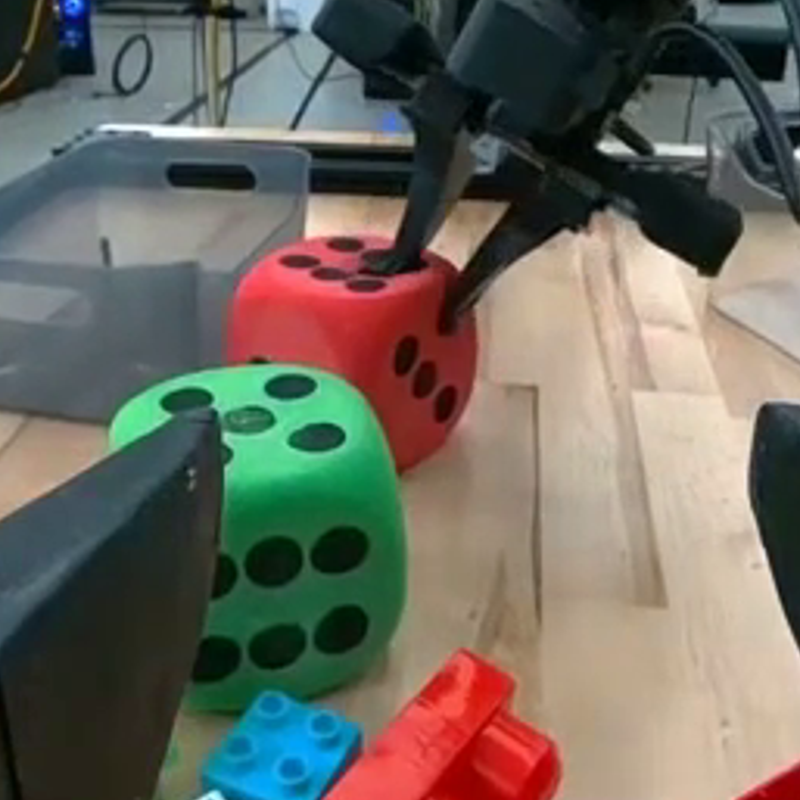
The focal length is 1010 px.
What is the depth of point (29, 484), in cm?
41.2
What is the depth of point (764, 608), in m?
0.345
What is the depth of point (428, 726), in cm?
25.7
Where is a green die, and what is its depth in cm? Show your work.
Pixel: (315, 540)
Endpoints: (228, 369), (322, 692)
Apparent size = √((322 − 228)² + (692 − 369)²) = 336 px
Real size ≈ 10.3 cm
Depth = focal length × real size ÷ apparent size = 1010 × 10.3 ÷ 336 = 31.0 cm
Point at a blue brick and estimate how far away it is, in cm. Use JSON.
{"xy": [287, 748], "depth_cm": 26.4}
